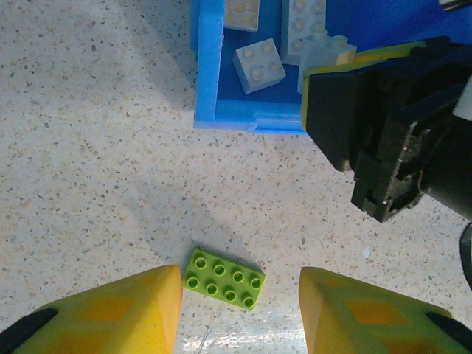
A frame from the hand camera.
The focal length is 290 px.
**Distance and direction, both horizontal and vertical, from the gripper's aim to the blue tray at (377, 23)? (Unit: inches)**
right by 4.0; up by 3.1

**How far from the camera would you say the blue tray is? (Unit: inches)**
8.3

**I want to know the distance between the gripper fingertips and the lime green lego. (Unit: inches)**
5.6

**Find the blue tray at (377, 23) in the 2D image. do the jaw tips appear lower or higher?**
lower

